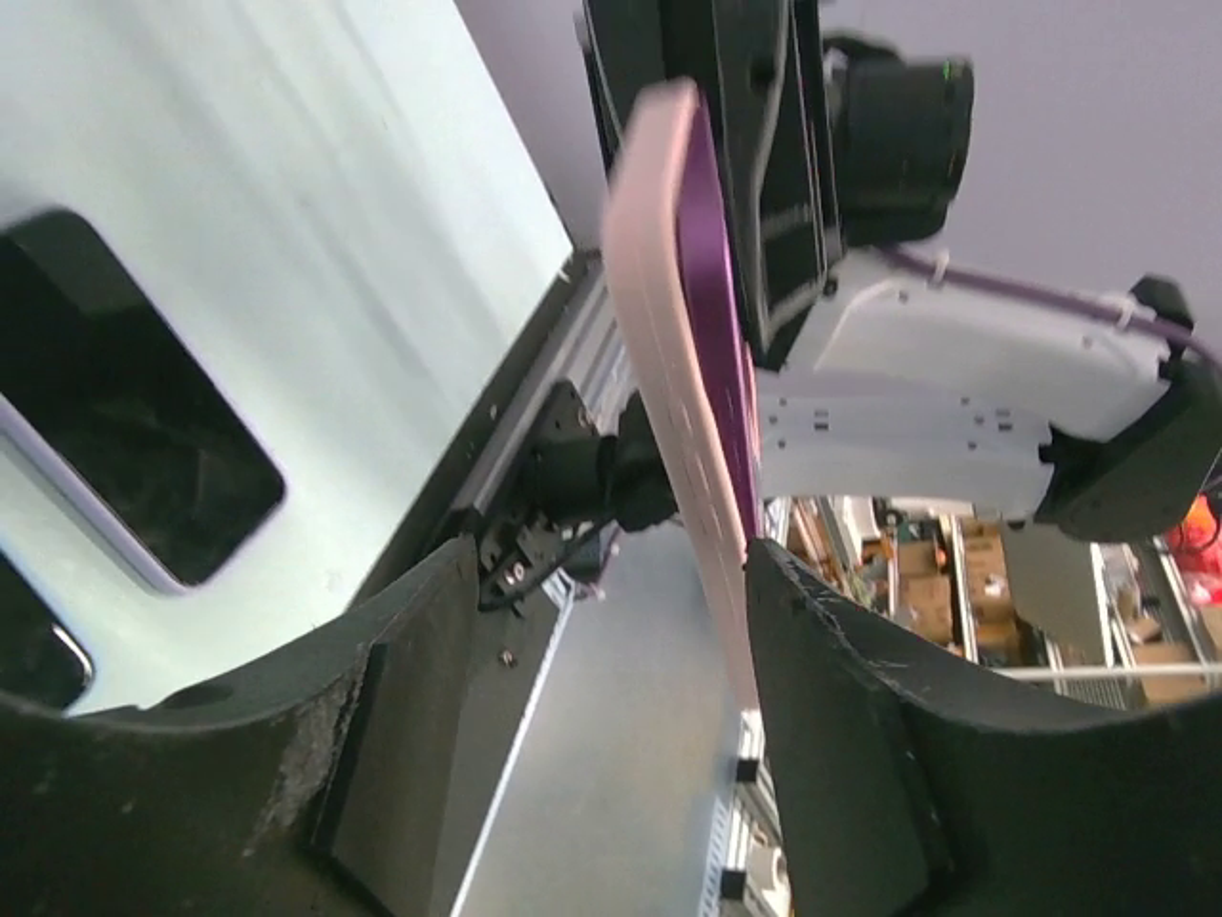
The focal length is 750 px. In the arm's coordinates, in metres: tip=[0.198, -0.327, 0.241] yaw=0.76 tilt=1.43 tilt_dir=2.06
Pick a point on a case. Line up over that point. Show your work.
Case: at (673, 365)
Where the gripper would land: (29, 639)
Offset right in the picture ≈ -0.025 m, after correcting for the viewing angle (in raw pixels, the point is right of the landing spot)
Offset up in the picture ≈ 0.023 m
Picture right, in the arm's axes = (cos(yaw), sin(yaw)) = (cos(0.76), sin(0.76)) = (0.725, 0.689)
Picture up, in the arm's axes = (-sin(yaw), cos(yaw)) = (-0.689, 0.725)
Move = offset right · picture right + offset up · picture up = -0.025 · (0.725, 0.689) + 0.023 · (-0.689, 0.725) = (-0.034, -0.001) m
New position = tip + move = (0.198, -0.327) + (-0.034, -0.001) = (0.164, -0.328) m
Distance to move = √((-0.034)² + (-0.001)²) = 0.034 m
Lined up before the move (within 0.02 m)? 0.034 ≥ 0.02, so no
